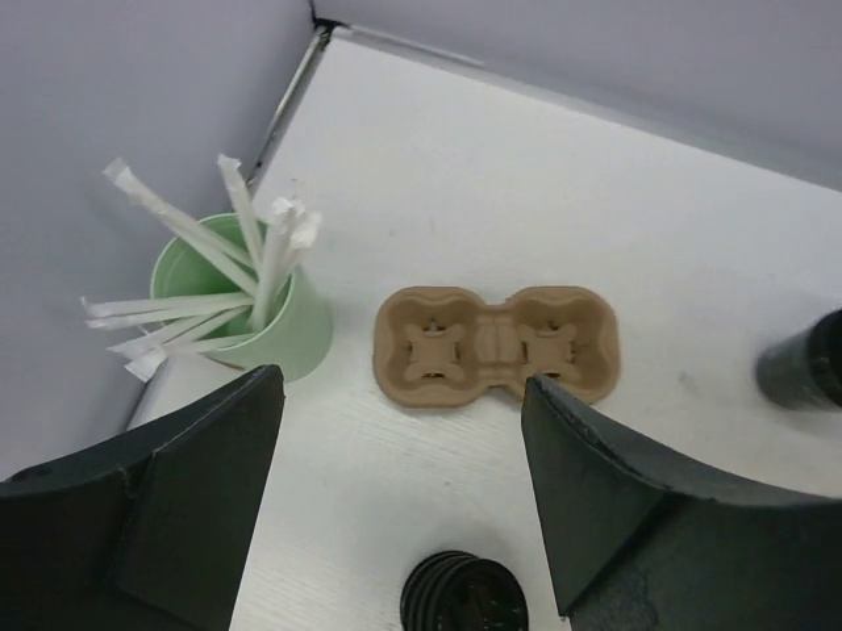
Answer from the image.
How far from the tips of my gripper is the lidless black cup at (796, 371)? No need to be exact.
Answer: 426 mm
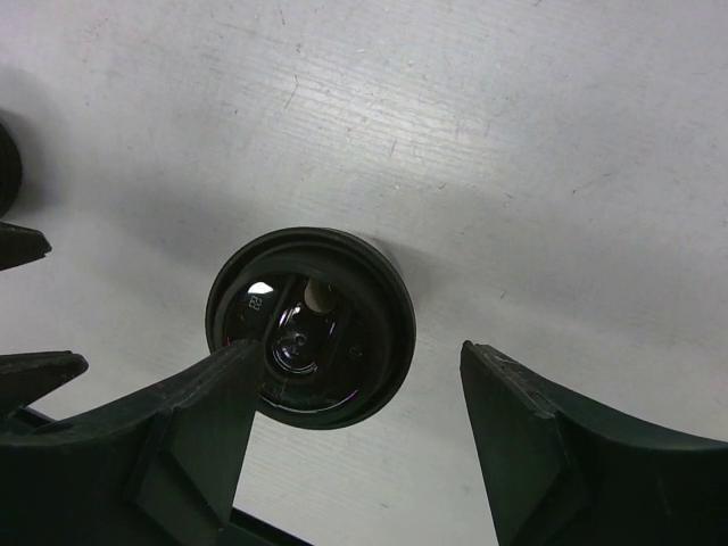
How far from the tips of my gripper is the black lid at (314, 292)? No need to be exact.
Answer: 29 mm
